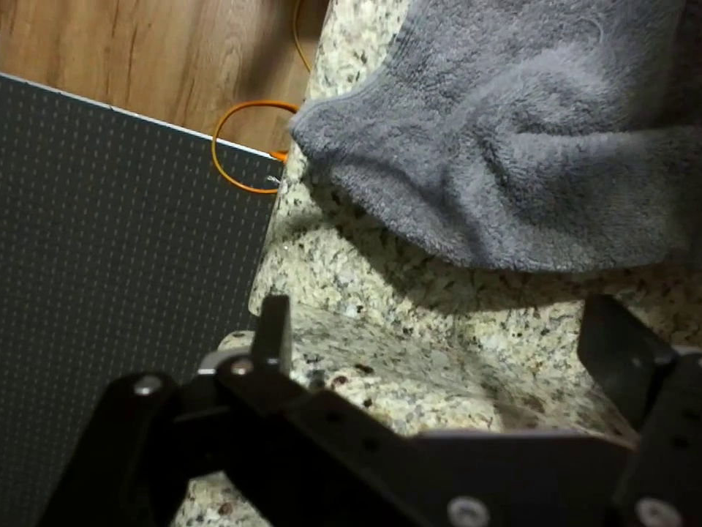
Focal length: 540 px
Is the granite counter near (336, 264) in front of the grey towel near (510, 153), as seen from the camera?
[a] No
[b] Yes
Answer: [a] No
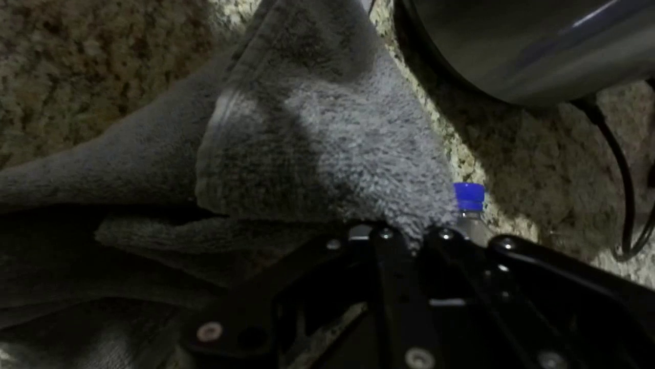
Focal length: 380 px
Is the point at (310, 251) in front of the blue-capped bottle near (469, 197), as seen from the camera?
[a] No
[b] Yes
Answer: [b] Yes
